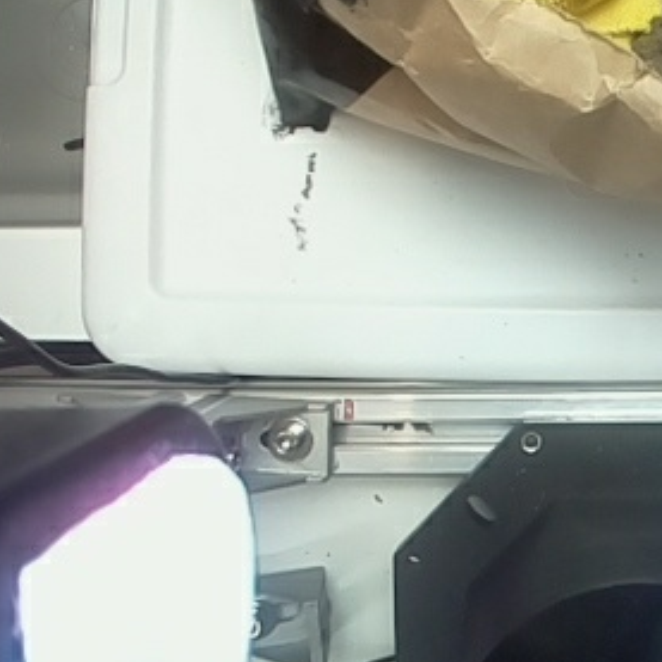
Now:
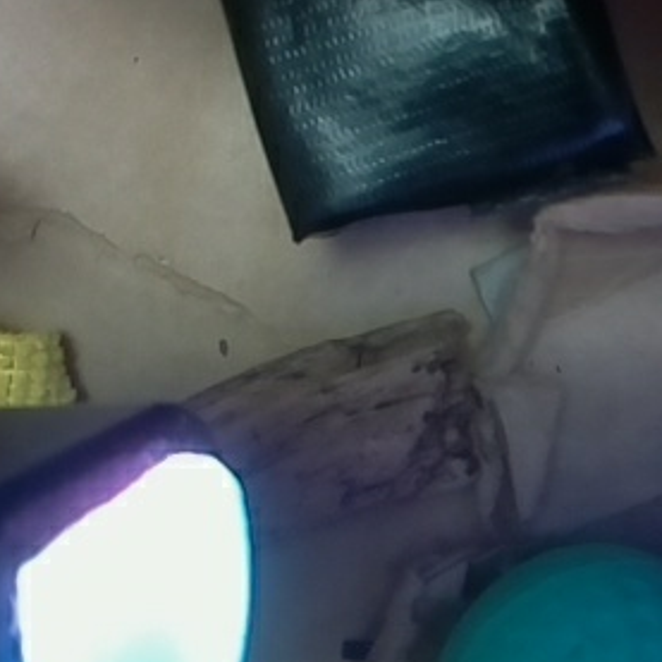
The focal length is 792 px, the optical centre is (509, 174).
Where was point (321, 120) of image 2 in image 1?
out of view
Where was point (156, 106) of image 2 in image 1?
out of view
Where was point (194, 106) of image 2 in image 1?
out of view
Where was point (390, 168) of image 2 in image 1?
out of view
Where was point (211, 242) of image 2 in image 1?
out of view
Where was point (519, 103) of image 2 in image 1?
out of view
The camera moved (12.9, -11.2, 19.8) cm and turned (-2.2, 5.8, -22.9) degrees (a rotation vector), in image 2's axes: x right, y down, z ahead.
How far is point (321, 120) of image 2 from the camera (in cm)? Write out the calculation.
Match in image 1: out of view, so can't triangulate
Estimated depth ≈ 8.4 cm
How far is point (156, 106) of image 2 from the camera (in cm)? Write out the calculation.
Match in image 1: out of view, so can't triangulate
Estimated depth ≈ 10.4 cm
